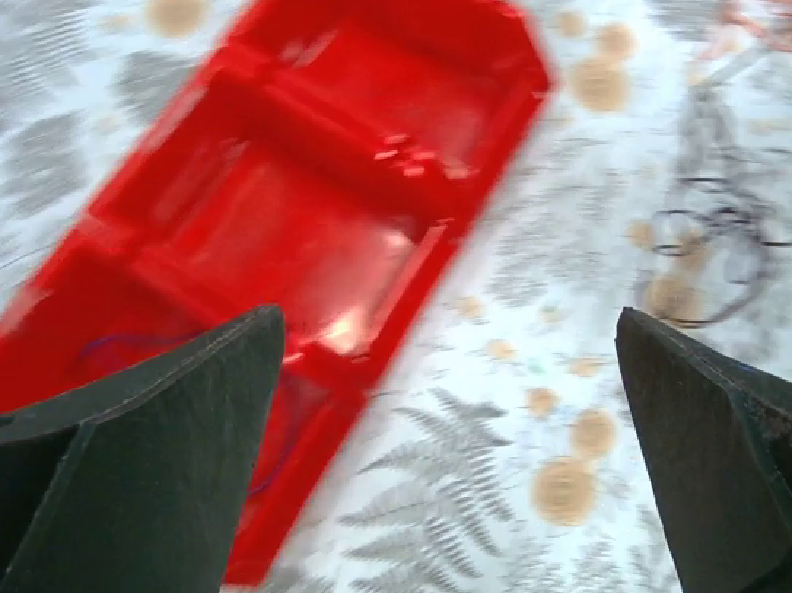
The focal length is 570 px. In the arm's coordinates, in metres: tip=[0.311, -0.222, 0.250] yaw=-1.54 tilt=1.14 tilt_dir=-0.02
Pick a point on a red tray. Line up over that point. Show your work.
Red tray: pixel (315, 175)
Where the gripper would land: (416, 372)
Gap right in the picture: about -0.071 m
Gap up in the picture: about 0.129 m
Picture right, in the arm's axes = (cos(yaw), sin(yaw)) = (cos(-1.54), sin(-1.54)) = (0.031, -1.000)
Picture up, in the arm's axes = (-sin(yaw), cos(yaw)) = (1.000, 0.031)
Move = gap right * picture right + gap up * picture up = -0.071 * (0.031, -1.000) + 0.129 * (1.000, 0.031) = (0.127, 0.075) m
Goal = tip + move = (0.311, -0.222) + (0.127, 0.075) = (0.438, -0.147) m
Distance to move = sqrt(0.127^2 + 0.075^2) = 0.147 m
Already lined up (within 0.02 m)? 0.147 >= 0.02, so no
